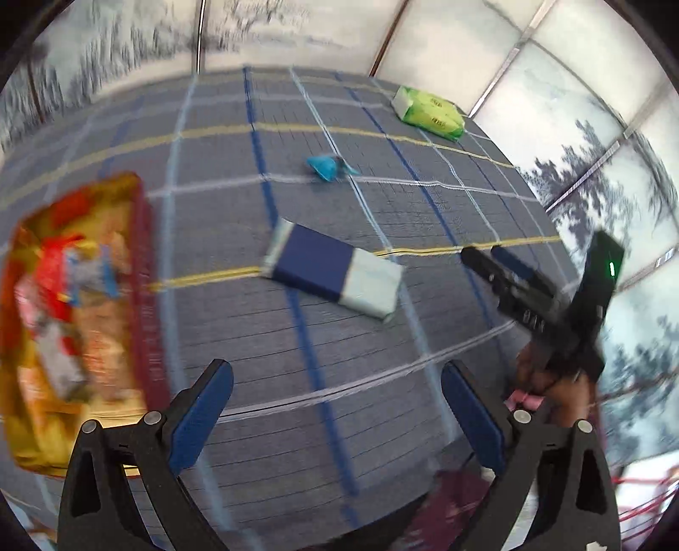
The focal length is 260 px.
Between pixel x=404, y=335 and pixel x=401, y=100, the one that lies farther from the camera is pixel x=401, y=100.
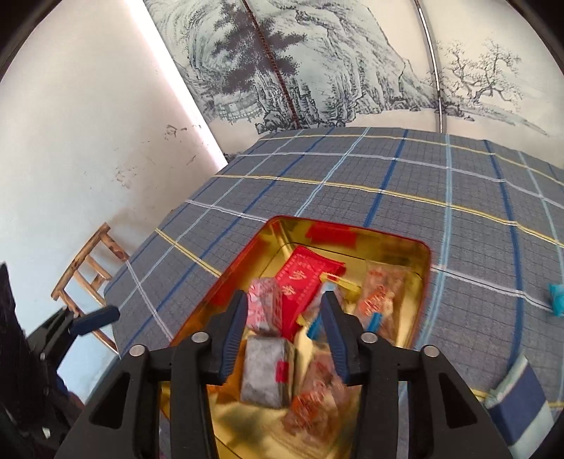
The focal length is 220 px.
Between pixel x=111, y=133 and pixel x=380, y=156, the one that lies farther from the camera is pixel x=111, y=133.
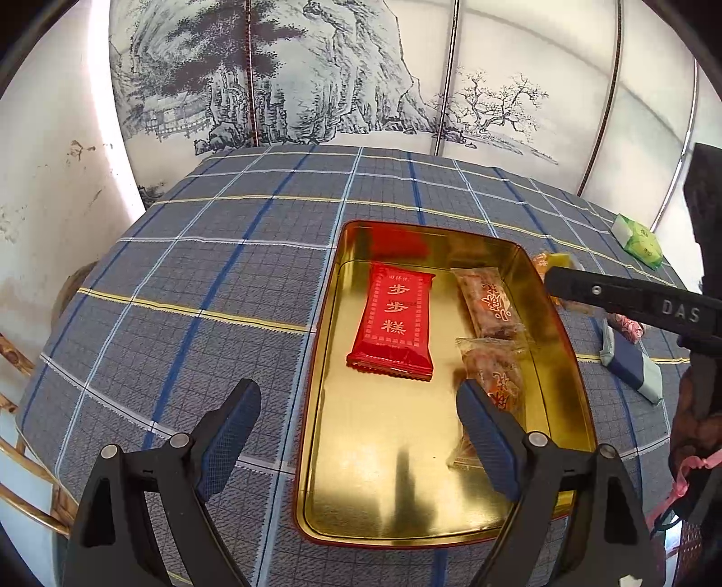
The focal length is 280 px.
Between pixel x=398, y=366 and pixel x=317, y=351, the one that lies farther from the camera is pixel x=398, y=366.
